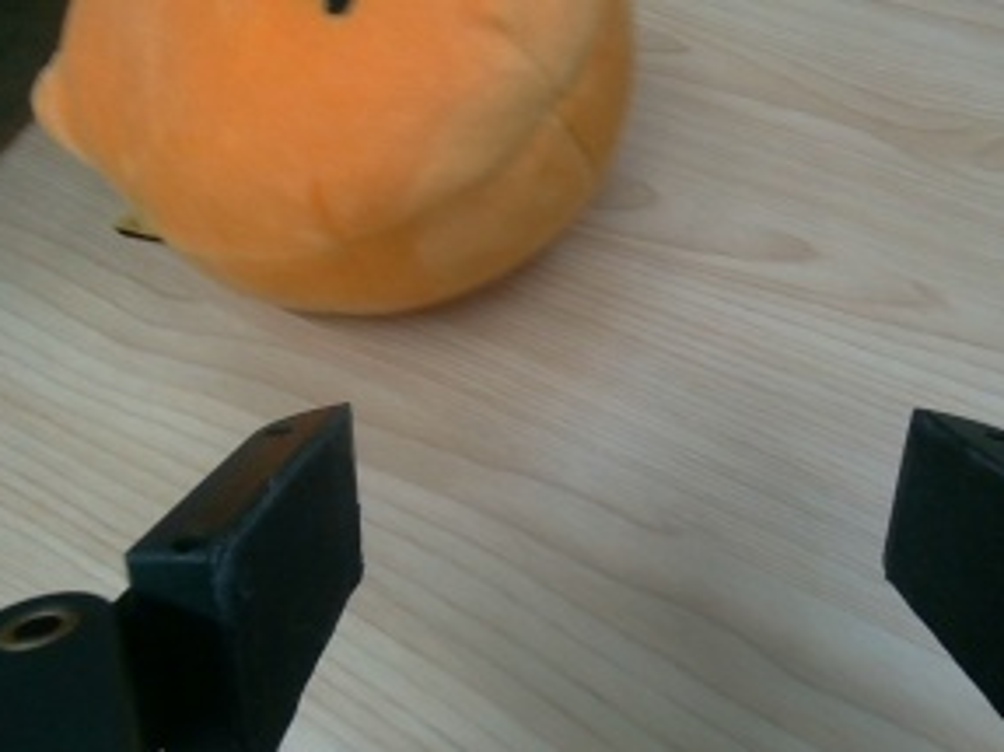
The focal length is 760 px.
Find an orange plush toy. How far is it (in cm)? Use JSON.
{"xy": [355, 148], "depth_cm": 14.8}
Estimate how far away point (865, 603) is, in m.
0.180
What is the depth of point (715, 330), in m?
0.213
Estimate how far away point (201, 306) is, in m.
0.228
